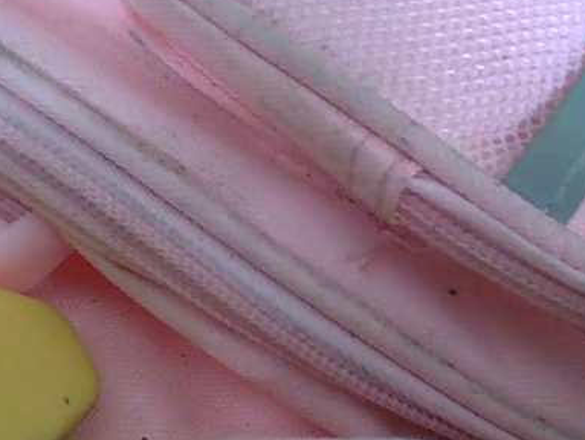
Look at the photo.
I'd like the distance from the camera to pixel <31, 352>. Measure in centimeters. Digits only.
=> 8.0
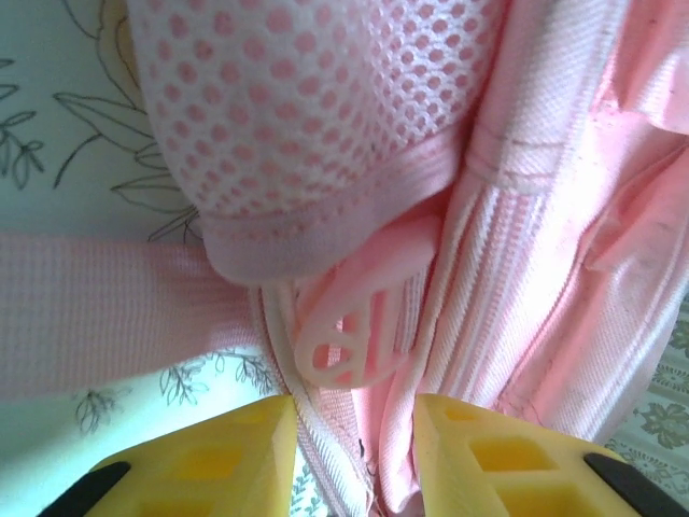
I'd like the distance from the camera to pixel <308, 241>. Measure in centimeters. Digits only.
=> 6.4
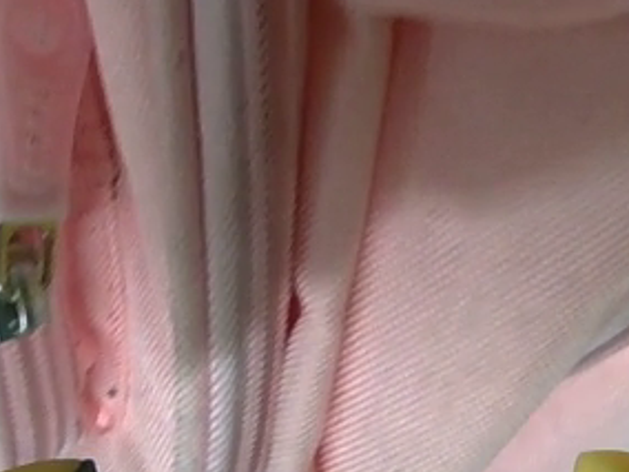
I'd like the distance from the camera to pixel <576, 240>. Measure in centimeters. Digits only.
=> 8.9
